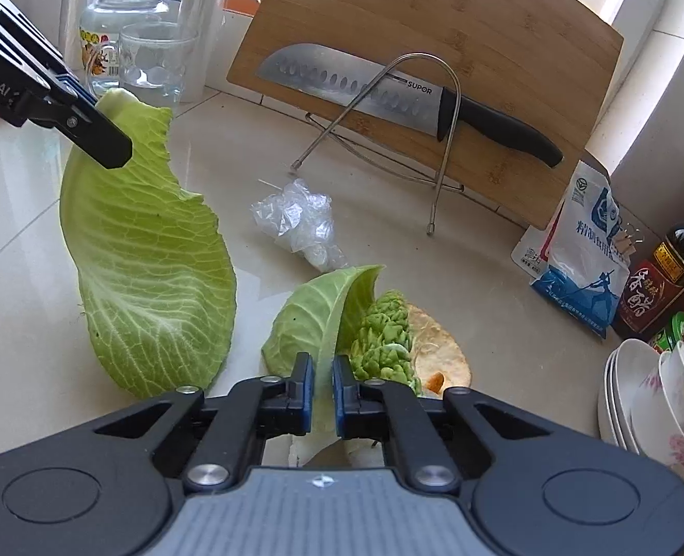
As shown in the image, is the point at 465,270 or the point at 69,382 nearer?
the point at 69,382

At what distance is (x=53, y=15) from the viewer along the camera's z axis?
1.085ft

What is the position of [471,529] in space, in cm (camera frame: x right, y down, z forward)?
(1.9, 3.6, 4.4)

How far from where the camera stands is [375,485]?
0.175ft

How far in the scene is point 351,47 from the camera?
0.312 metres

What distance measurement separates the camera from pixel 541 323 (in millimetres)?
343

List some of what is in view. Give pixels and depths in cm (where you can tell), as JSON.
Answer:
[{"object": "flat peel", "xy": [439, 338]}, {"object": "crumpled plastic wrap", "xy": [297, 221], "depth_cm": 26.0}]

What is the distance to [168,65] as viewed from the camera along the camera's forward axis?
286mm

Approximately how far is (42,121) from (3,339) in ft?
0.442

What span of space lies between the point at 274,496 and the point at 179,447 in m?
0.032

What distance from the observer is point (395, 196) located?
39.7 cm

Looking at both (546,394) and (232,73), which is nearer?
(546,394)

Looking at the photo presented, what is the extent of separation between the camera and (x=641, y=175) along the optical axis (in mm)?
374

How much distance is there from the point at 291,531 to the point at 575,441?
0.055 metres

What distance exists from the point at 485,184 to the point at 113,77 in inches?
16.68

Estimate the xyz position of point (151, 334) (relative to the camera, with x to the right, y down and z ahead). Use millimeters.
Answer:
(-80, 24, 147)

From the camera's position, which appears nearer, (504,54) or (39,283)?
(39,283)

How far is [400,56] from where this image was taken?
31.1 cm
